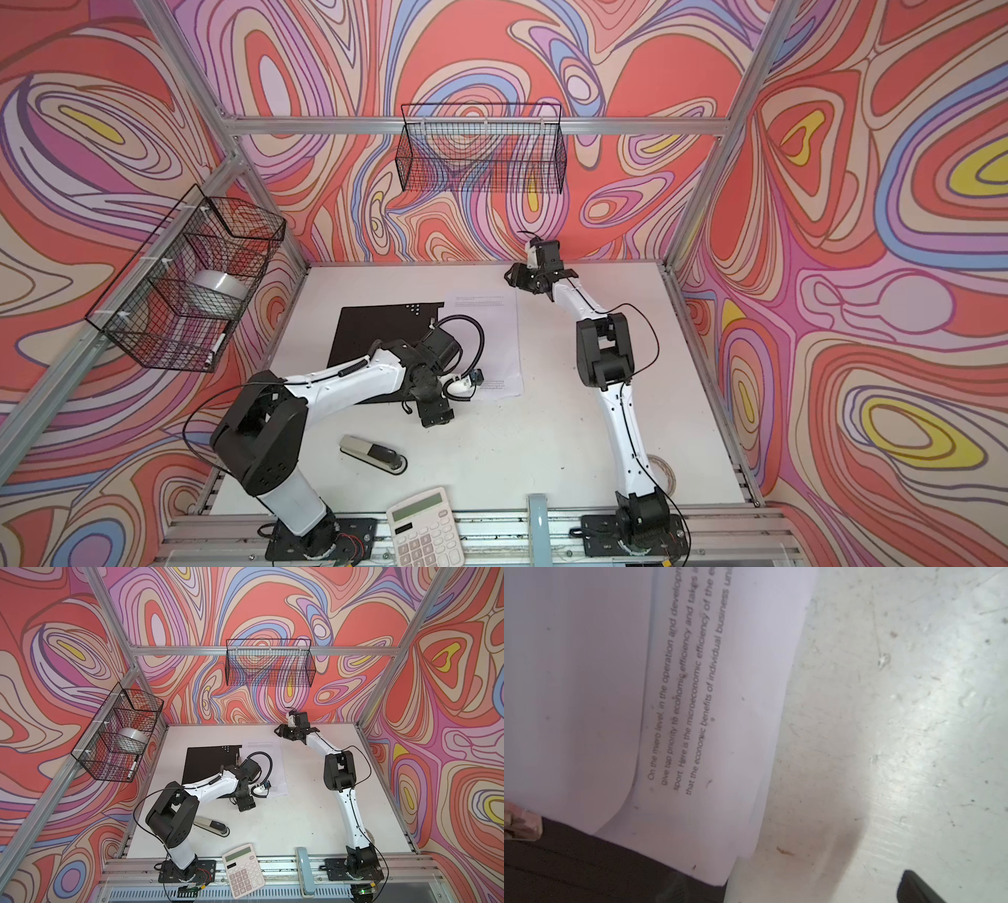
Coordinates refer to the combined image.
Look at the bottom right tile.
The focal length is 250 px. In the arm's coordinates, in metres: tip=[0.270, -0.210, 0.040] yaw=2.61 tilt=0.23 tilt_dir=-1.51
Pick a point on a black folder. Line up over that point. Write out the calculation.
Black folder: at (545, 895)
Going straight down, the gripper lands at: (793, 838)
Offset right in the image ≈ -0.151 m
Offset up in the image ≈ -0.048 m
Image right, in the arm's axes = (cos(yaw), sin(yaw)) = (cos(2.61), sin(2.61)) = (-0.862, 0.507)
Image up, in the arm's axes = (-sin(yaw), cos(yaw)) = (-0.507, -0.862)
Move = offset right × image right + offset up × image up = -0.151 × (-0.862, 0.507) + (-0.048) × (-0.507, -0.862) = (0.154, -0.035) m
Goal = tip + move = (0.270, -0.210) + (0.154, -0.035) = (0.424, -0.245) m
Distance to move = √(0.154² + (-0.035)²) = 0.158 m
Lined up before moving (within 0.02 m)? 0.158 ≥ 0.02, so no
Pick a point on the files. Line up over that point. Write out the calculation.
Files: at (716, 833)
Going straight down, the gripper lands at: (793, 838)
Offset right in the image ≈ -0.039 m
Offset up in the image ≈ 0.001 m
Image right, in the arm's axes = (cos(yaw), sin(yaw)) = (cos(2.61), sin(2.61)) = (-0.862, 0.507)
Image up, in the arm's axes = (-sin(yaw), cos(yaw)) = (-0.507, -0.862)
Move = offset right × image right + offset up × image up = -0.039 × (-0.862, 0.507) + 0.001 × (-0.507, -0.862) = (0.033, -0.021) m
Goal = tip + move = (0.270, -0.210) + (0.033, -0.021) = (0.303, -0.231) m
Distance to move = √(0.033² + (-0.021)²) = 0.039 m
Lined up before moving (within 0.02 m)? 0.039 ≥ 0.02, so no
